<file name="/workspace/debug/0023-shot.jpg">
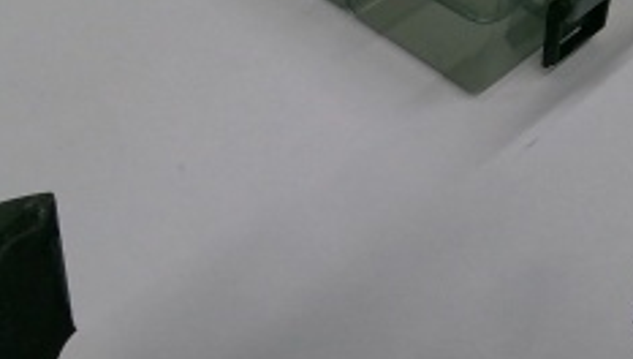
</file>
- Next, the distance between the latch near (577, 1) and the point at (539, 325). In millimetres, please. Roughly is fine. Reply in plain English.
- Just about 97 mm.
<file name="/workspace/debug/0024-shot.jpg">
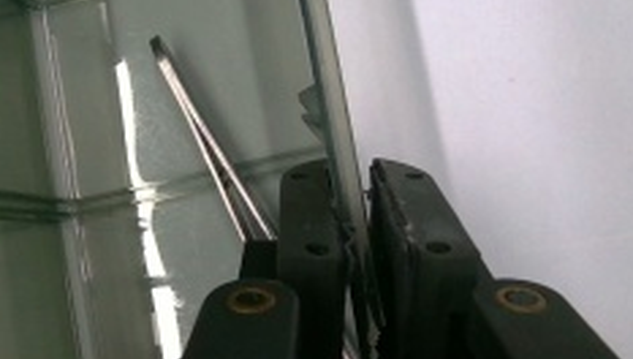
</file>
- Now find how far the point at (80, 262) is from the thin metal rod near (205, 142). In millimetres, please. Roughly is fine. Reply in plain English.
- It comes to 38 mm.
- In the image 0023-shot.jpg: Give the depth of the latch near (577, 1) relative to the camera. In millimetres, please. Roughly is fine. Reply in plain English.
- The camera is 178 mm from the latch near (577, 1).
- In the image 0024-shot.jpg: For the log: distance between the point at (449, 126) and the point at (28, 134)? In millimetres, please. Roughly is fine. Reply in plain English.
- It's about 88 mm.
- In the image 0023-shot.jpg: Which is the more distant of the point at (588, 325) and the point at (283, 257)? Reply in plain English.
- The point at (283, 257) is deeper.
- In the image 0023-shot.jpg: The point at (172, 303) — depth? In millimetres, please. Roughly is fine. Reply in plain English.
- 165 mm or so.
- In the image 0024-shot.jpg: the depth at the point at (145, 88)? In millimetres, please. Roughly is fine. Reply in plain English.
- I'd say 130 mm.
